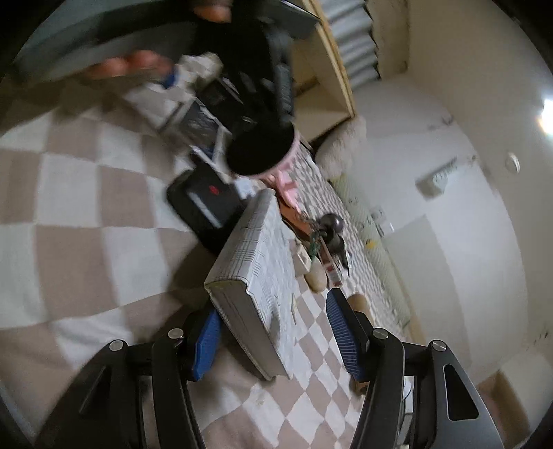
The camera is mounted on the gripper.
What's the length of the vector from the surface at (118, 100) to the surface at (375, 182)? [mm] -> 1218 mm
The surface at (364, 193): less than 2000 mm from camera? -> yes
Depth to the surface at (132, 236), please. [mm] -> 94 mm
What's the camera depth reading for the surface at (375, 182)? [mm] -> 1099 mm
